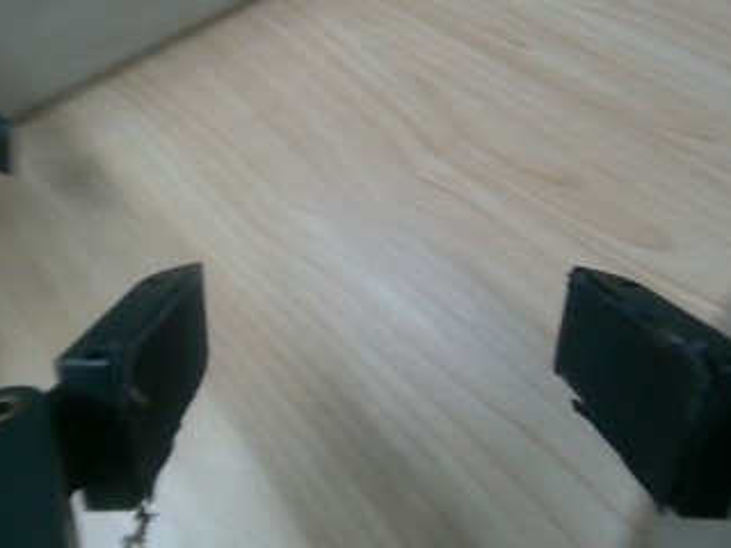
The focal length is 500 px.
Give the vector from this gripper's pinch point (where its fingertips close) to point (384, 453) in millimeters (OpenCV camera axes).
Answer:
(5, 51, 47)

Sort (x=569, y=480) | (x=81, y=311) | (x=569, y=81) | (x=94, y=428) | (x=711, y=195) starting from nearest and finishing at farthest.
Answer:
(x=94, y=428), (x=569, y=480), (x=81, y=311), (x=711, y=195), (x=569, y=81)

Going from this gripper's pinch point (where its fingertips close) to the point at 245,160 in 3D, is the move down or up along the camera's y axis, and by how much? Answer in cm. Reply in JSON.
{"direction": "up", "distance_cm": 5.9}

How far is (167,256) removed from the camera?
202 millimetres

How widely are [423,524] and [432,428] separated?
0.029m

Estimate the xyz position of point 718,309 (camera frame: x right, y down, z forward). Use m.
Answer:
(0.125, 0.013, 0.184)

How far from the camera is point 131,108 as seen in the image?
25.0 centimetres

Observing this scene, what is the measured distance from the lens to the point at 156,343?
0.243 feet

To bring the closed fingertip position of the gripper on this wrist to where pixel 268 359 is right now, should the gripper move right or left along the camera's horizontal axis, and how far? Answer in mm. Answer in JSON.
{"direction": "left", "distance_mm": 36}

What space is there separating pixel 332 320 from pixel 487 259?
0.065 meters

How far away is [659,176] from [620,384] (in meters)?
0.169

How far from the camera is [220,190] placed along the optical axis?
0.219 metres

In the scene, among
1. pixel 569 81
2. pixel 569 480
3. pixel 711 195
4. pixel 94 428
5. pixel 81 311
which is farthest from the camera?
pixel 569 81

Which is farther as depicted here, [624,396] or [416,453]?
[416,453]

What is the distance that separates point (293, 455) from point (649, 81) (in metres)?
0.238

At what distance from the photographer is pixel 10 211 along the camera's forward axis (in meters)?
0.217

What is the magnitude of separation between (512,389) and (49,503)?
0.148 metres

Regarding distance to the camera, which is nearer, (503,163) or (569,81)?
(503,163)

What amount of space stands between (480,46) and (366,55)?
0.061 metres

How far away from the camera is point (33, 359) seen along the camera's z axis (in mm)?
179

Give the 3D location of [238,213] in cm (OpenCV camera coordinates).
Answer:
(-5.5, -2.6, 21.2)

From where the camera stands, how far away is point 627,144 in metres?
0.227

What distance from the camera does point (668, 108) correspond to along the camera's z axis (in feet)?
0.781

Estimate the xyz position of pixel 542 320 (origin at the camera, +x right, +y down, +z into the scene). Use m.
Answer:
(0.063, 0.017, 0.183)

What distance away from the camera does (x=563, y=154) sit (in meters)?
0.225

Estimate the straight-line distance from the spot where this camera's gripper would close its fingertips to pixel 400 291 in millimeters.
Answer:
79
